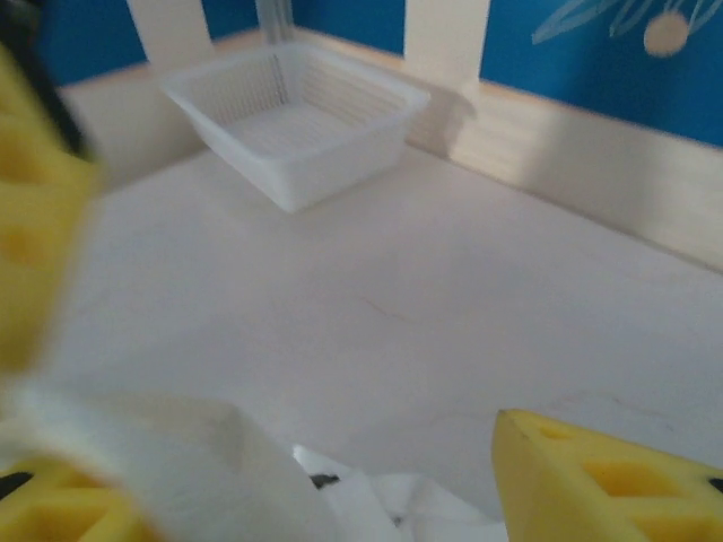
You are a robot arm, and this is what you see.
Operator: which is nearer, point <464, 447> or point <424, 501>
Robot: point <424, 501>
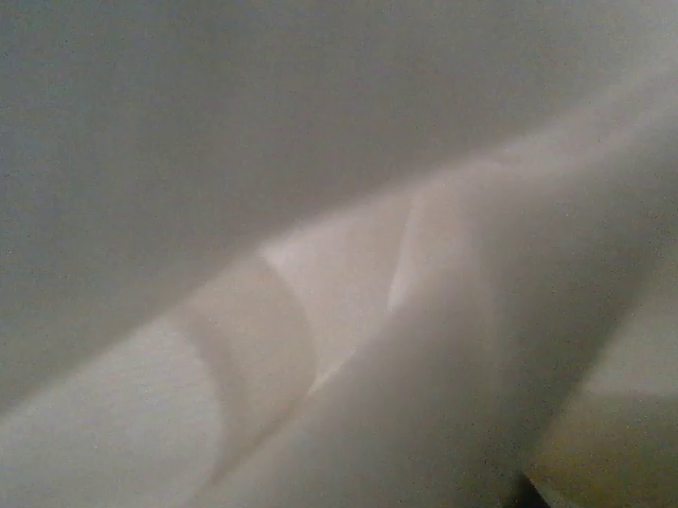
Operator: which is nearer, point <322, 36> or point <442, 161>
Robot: point <442, 161>
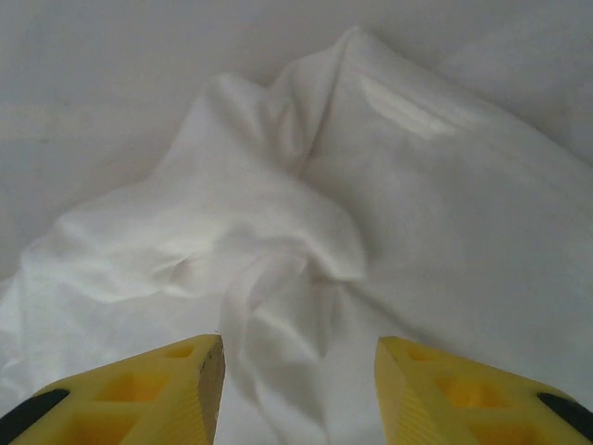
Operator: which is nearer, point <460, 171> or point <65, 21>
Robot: point <460, 171>
